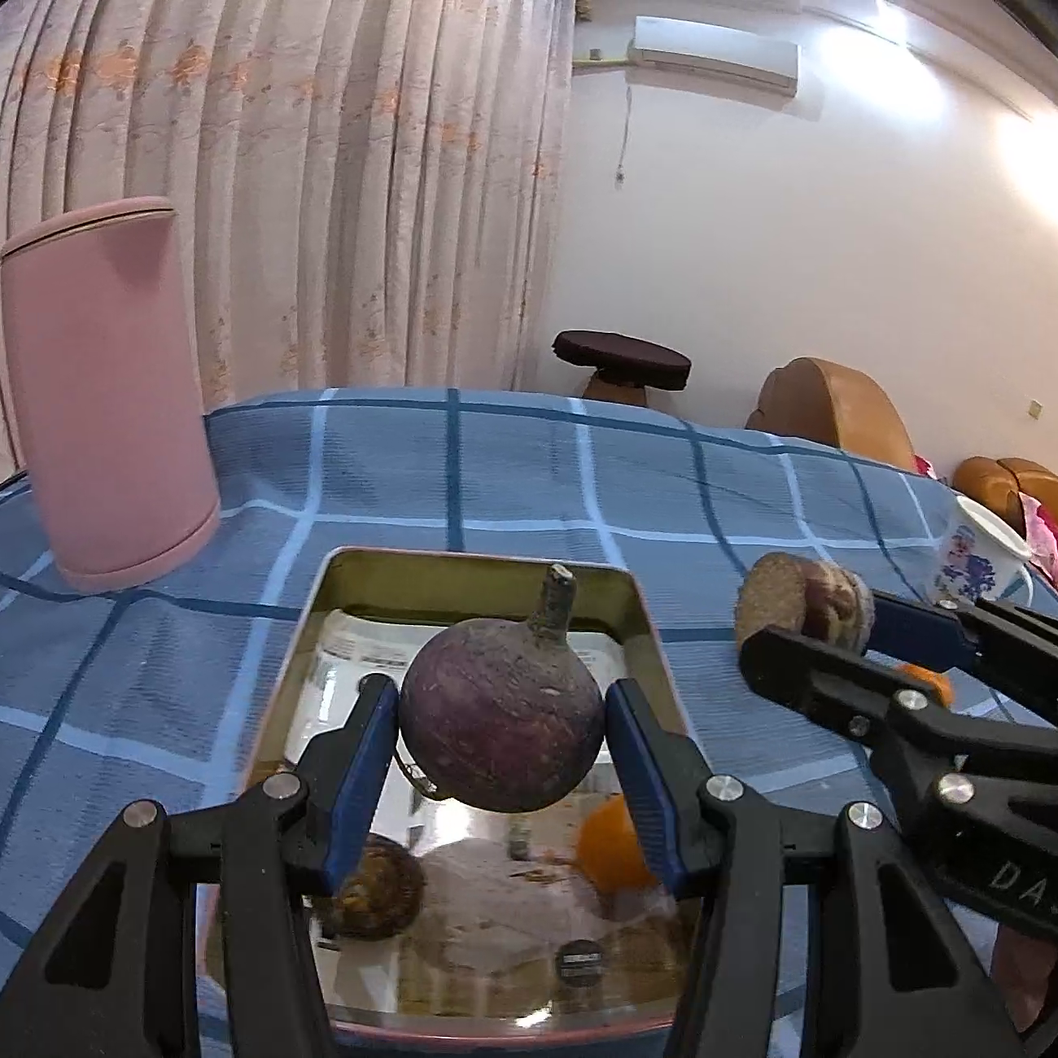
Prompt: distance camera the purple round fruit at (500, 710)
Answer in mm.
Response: 101 mm from the camera.

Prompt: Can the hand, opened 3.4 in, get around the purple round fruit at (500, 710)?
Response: Yep

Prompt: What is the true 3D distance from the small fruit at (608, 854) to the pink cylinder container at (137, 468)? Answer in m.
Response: Best guess: 0.302 m.

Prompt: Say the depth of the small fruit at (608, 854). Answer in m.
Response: Around 0.142 m.

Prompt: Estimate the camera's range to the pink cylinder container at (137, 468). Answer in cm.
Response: Approximately 23.3 cm.

